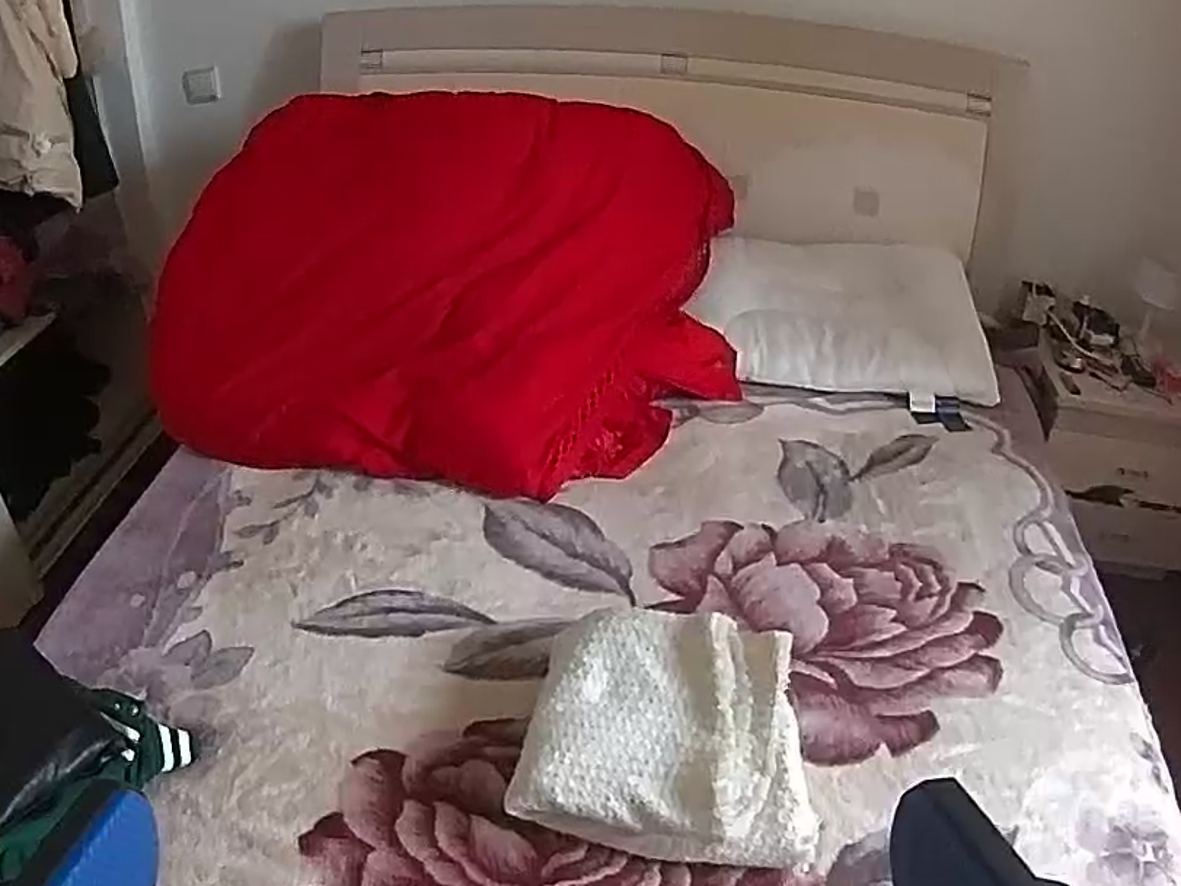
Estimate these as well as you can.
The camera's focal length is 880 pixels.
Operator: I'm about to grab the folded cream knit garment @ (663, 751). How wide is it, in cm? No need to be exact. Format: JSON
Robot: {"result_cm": 25}
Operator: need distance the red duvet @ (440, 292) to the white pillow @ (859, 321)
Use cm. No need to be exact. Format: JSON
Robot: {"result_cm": 69}
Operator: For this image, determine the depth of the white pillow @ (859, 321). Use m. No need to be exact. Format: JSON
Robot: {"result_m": 1.36}
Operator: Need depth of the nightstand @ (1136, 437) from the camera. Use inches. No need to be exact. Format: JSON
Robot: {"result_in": 52}
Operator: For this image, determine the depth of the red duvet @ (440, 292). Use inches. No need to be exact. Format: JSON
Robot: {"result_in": 47}
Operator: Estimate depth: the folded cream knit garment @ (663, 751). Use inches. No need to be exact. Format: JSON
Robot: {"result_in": 30}
